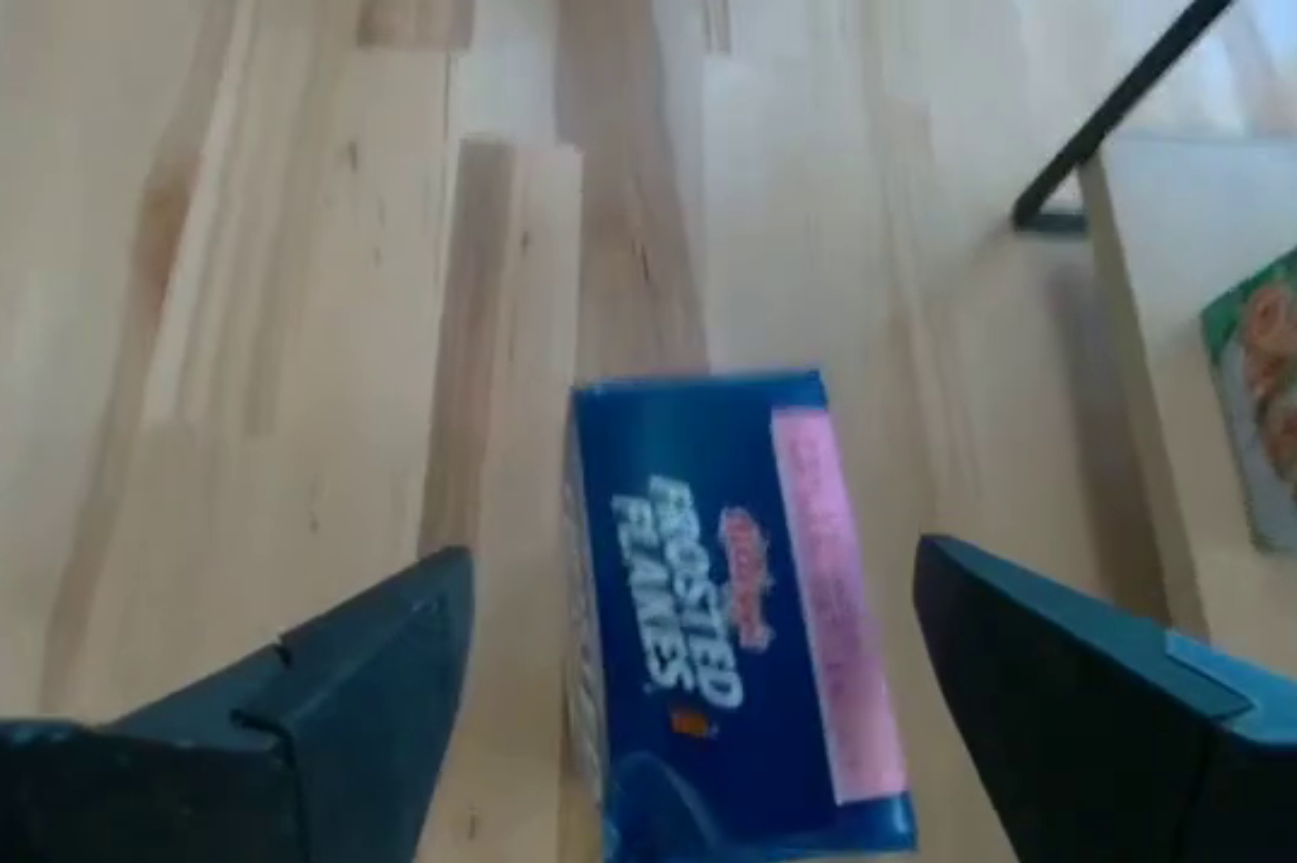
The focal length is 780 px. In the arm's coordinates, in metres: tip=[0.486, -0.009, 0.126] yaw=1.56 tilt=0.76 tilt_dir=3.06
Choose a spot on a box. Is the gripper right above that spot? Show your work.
Box: at (722, 603)
Where the gripper would land: (698, 569)
Gap right in the picture ≈ 0.003 m
Gap up in the picture ≈ -0.005 m
Picture right, in the arm's axes = (cos(yaw), sin(yaw)) = (cos(1.56), sin(1.56)) = (0.011, 1.000)
Picture up, in the arm's axes = (-sin(yaw), cos(yaw)) = (-1.000, 0.011)
Move = gap right × picture right + gap up × picture up = 0.003 × (0.011, 1.000) + (-0.005) × (-1.000, 0.011) = (0.005, 0.003) m
Target = tip + move = (0.486, -0.009) + (0.005, 0.003) = (0.491, -0.006) m
Distance to move = √(0.005² + 0.003²) = 0.006 m
Lined up (within 0.02 m)? 0.006 < 0.02, so yes
